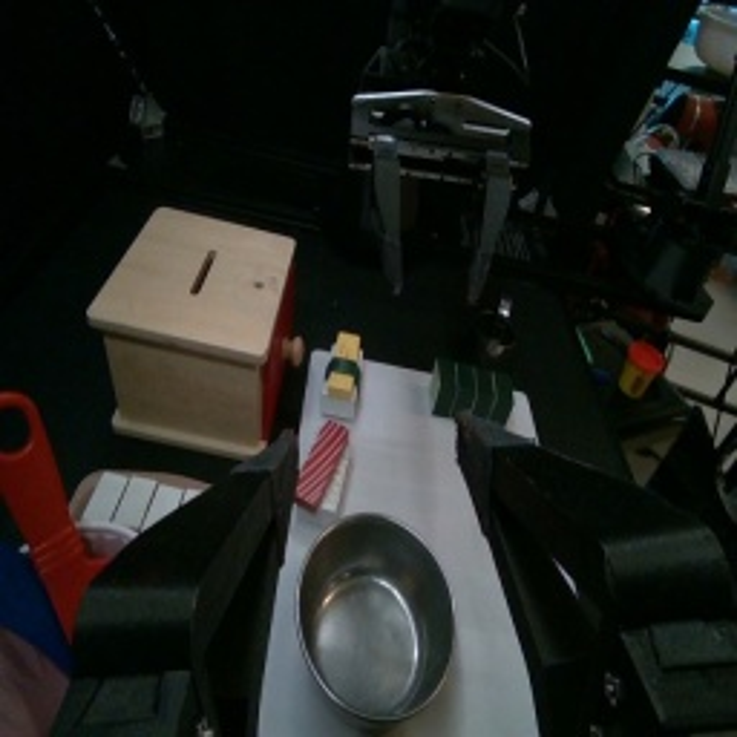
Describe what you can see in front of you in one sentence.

Between my black gripper fingers is a white board holding a metal bowl and some toy sushi pieces, with a wooden box to the left, a red-handled object at the left edge, and a cluttered dark workspace behind.

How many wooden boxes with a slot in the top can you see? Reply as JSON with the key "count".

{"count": 1}

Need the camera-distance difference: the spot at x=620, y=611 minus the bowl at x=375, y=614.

Close to -0.287 m.

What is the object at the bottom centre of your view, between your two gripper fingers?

It is an empty, round silver metal bowl.

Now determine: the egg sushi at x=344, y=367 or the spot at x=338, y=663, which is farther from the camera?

The egg sushi at x=344, y=367, by depth.

